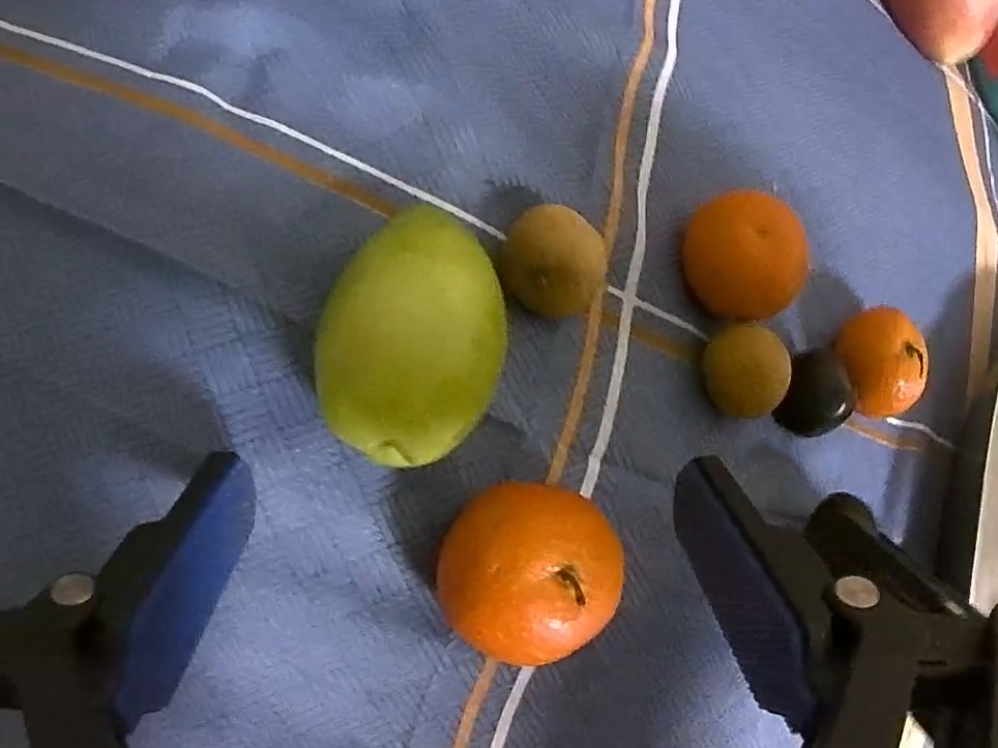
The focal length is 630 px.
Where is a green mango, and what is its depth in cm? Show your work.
Pixel: (410, 334)
Endpoints: (345, 444), (479, 243)
Size in the image = √((479 - 345)² + (444 - 243)²) = 242 px
Physical size ≈ 4.7 cm
Distance from the camera = focal length × physical size / size in the image = 630 × 4.7 / 242 = 12.2 cm
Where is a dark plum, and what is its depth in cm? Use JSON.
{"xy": [814, 393], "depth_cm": 16.3}
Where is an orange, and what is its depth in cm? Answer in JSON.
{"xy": [531, 572], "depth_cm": 11.0}
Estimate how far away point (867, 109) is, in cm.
22.7
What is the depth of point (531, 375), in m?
0.152
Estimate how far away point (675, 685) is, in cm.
14.2
